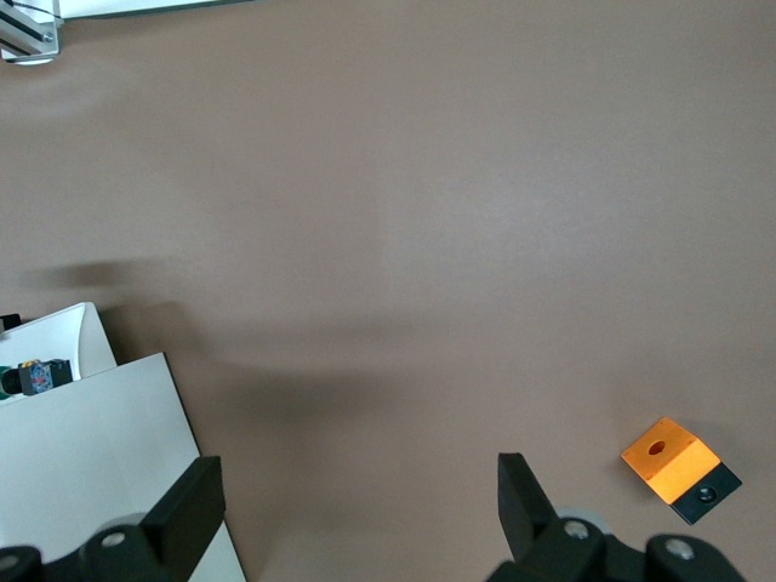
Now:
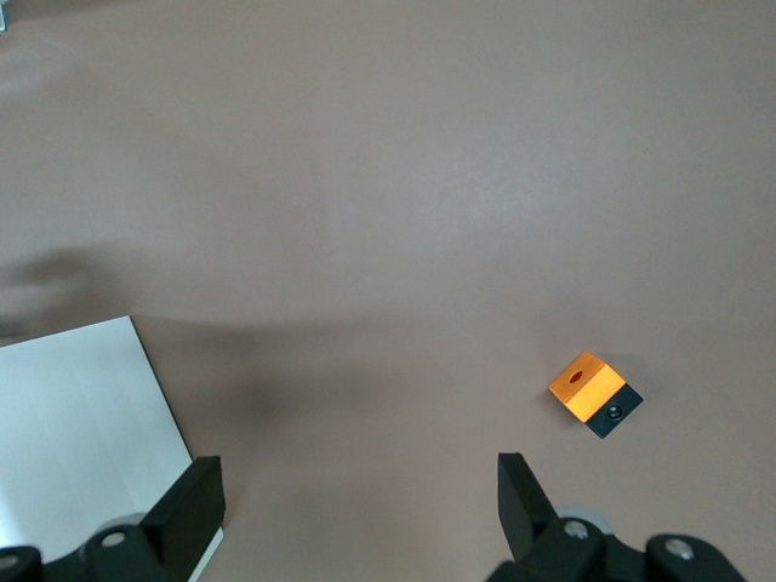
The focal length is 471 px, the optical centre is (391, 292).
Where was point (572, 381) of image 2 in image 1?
[653, 452]
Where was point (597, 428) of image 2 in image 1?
[684, 512]
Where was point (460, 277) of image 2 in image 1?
[524, 326]
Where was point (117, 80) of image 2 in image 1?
[165, 104]
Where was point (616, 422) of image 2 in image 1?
[708, 507]
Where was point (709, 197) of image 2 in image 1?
out of view
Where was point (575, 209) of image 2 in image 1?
[658, 255]
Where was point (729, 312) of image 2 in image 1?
out of view
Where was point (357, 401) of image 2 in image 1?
[402, 458]
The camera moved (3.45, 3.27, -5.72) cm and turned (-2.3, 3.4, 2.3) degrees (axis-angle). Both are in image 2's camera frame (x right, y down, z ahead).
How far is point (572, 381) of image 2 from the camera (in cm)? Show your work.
In image 1: (653, 452)
Lens distortion: small
Without the rotation = (653, 452) rotated by (2.3, -3.4, -2.3) degrees = (620, 417)
Shift in x = 620 - 572 = 48 px
Pixels from centre = 620 - 391 = 229 px
Depth = (focal length × move right - pixels from centre × move ahead) / shift = (471 × 3.45 - 229 × (-5.72)) / 48 = (1624.95 - (-1309.88)) / 48 = 2934.83 / 48 = 61.1 cm
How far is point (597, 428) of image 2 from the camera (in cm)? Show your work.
In image 1: (684, 512)
Lens distortion: small
Without the rotation = (684, 512) rotated by (2.3, -3.4, -2.3) degrees = (650, 472)
Shift in x = 650 - 597 = 53 px
Pixels from centre = 650 - 391 = 259 px
Depth = (focal length × move right - pixels from centre × move ahead) / shift = (471 × 3.45 - 259 × (-5.72)) / 53 = (1624.95 - (-1481.48)) / 53 = 3106.43 / 53 = 58.6 cm
